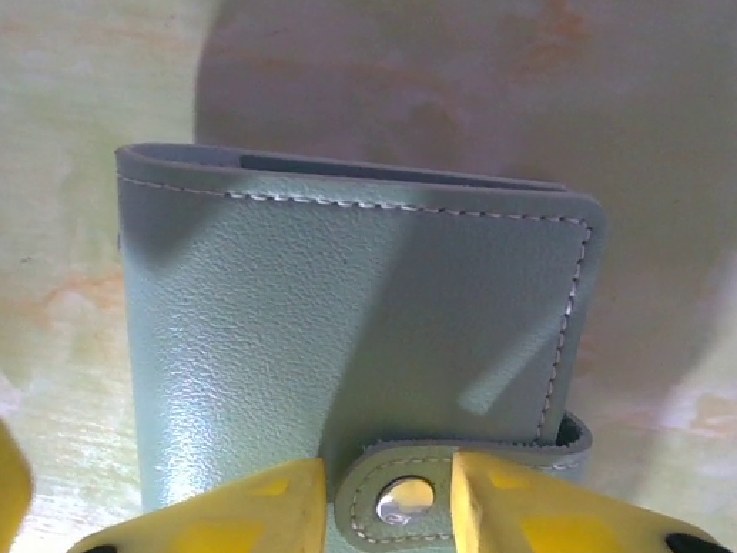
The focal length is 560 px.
The depth of the spot at pixel (282, 61) is 9.1 centimetres.
Relative to the camera, the round silver snap at pixel (408, 498) sits at a depth of 8.9 centimetres.
Relative to the camera, the flat grey-blue folding card holder at pixel (347, 334) sits at a depth of 8.2 centimetres.
The picture puts the spot at pixel (563, 153) at a depth of 9.2 centimetres.
